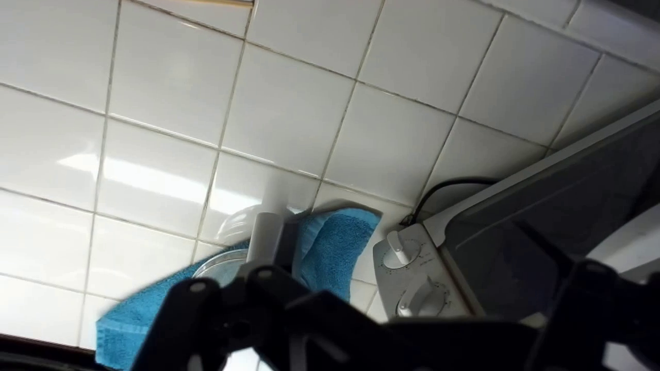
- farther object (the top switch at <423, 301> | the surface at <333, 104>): surface at <333, 104>
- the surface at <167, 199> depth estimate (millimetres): 413
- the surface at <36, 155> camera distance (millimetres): 389
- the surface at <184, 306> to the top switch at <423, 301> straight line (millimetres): 255
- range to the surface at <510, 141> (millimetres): 402
